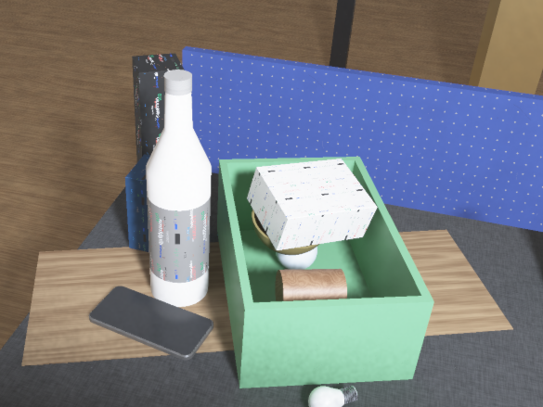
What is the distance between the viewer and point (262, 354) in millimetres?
725

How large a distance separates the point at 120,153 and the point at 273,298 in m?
1.995

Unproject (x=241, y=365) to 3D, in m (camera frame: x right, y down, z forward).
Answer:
(-0.033, 0.177, 0.730)

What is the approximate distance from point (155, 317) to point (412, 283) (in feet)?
1.017

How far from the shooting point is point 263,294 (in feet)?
2.881

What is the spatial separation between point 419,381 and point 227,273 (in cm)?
26.1

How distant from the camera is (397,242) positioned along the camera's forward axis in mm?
798

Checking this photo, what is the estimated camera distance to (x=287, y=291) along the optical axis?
2.419 feet

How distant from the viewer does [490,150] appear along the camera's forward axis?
124.5cm

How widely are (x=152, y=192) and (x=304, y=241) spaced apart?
0.641 feet

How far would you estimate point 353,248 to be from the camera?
96.9cm

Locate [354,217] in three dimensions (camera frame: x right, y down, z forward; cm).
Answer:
(10.1, 1.7, 82.8)

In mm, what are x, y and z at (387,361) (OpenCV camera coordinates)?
(129, 176, 760)

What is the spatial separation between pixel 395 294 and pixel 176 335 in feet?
0.867

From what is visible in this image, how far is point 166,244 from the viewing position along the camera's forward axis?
31.27 inches

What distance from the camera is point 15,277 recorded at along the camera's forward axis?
206.5 cm

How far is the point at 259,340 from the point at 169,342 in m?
0.132

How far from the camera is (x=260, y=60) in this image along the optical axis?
1.246 meters
